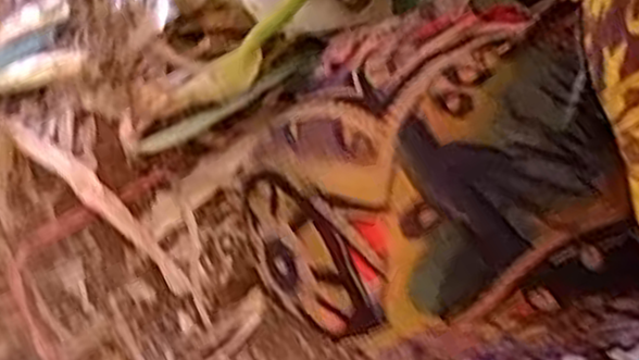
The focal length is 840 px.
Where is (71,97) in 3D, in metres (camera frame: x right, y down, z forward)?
(-0.217, -0.072, 0.716)

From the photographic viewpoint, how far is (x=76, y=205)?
696 millimetres

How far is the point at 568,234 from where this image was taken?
303mm

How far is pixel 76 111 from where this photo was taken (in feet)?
2.352

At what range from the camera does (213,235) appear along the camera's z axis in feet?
2.300

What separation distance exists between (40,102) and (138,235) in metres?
0.145

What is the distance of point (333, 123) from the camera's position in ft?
0.988

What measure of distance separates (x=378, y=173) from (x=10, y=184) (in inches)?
18.95

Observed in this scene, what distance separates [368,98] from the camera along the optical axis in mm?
305

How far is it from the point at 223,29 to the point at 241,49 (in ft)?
0.204

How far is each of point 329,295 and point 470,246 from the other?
2.10 inches

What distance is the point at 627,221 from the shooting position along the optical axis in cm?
30.9

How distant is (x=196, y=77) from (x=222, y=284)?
17.1 centimetres

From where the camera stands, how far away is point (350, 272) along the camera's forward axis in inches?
11.74

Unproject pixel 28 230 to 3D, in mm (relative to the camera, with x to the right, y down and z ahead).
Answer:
(-241, 42, 683)

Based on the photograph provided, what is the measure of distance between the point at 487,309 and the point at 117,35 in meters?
0.519

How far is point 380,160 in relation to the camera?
11.52 inches

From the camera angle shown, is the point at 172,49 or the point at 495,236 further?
the point at 172,49

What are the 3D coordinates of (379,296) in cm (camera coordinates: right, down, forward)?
(2.0, 3.9, 29.5)
